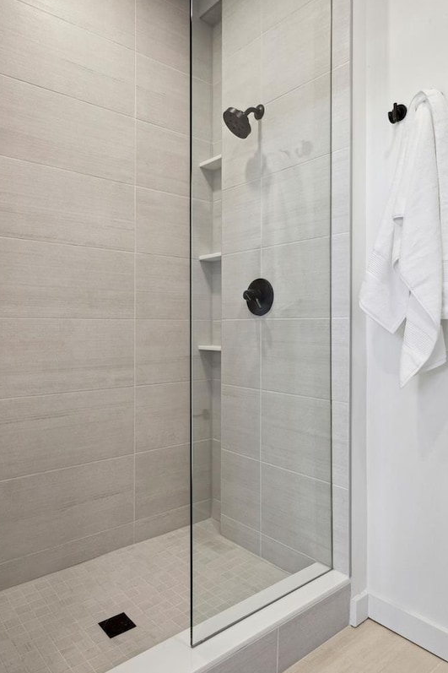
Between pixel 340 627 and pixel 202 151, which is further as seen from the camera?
pixel 340 627

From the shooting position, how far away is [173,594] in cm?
163

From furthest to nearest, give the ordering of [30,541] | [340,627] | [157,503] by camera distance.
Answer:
[157,503], [30,541], [340,627]

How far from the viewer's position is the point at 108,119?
74.9 inches

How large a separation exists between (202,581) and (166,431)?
1000 mm

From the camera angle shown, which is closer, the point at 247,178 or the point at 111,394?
the point at 247,178

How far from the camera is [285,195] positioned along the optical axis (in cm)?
137

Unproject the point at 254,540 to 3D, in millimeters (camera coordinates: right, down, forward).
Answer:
(85, 572, 1339)

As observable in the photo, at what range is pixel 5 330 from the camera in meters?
1.66

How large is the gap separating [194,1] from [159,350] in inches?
52.5

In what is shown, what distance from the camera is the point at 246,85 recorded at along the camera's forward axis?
1.24 m

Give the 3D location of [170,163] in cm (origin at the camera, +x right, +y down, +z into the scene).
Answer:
(-24, -78, 210)

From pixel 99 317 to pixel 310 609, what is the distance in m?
1.26

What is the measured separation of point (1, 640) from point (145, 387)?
3.24ft

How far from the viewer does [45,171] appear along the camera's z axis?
1738 millimetres

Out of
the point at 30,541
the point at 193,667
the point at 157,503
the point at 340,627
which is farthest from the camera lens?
the point at 157,503

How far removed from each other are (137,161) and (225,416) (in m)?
1.28

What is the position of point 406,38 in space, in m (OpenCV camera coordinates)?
(0.54, -0.88, 1.38)

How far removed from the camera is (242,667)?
46.6 inches

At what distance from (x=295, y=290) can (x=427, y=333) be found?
0.38 metres

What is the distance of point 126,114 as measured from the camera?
1956 millimetres

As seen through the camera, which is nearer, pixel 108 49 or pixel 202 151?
pixel 202 151

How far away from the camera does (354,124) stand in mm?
1463
